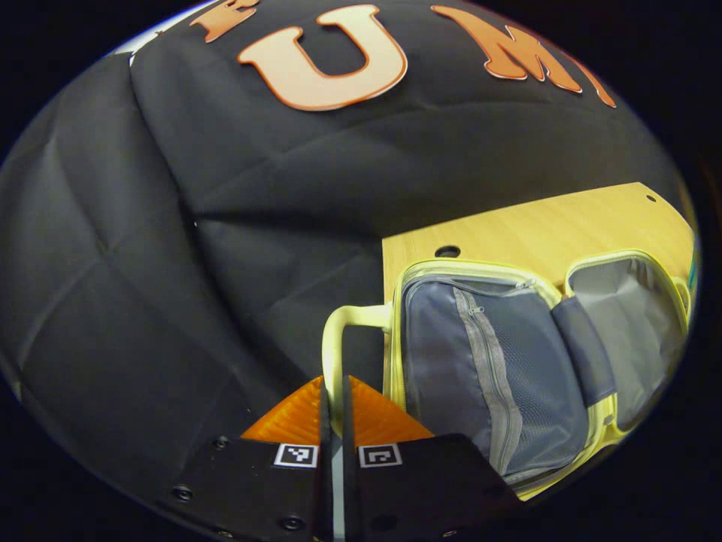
- Measured from the camera, is pixel (204, 220) farther than pixel (183, 232)?
- Yes
- What's the length of the vector from pixel (267, 102) to pixel (183, 232)?
- The Euclidean distance from pixel (267, 102) to pixel (183, 232) measures 37.1cm.
- How much distance separates the camera from pixel (289, 229)?
- Looking through the camera, pixel (289, 229) is about 55.3cm away.
- how far is pixel (317, 151) from pixel (289, 229) in real life
- Pixel (317, 151) lies at a distance from pixel (289, 229) of about 22.1cm.
- How far from the camera would you say pixel (166, 301) is?
- The distance between the camera and pixel (166, 301) comes out to 33.7cm.
- Pixel (512, 181) is further than pixel (267, 102) by how much?
- The extra depth of pixel (512, 181) over pixel (267, 102) is 11.8cm.
- Judging from the image, how far is pixel (512, 181) from pixel (204, 220)?
- The distance of pixel (512, 181) from pixel (204, 220) is about 76.6cm.
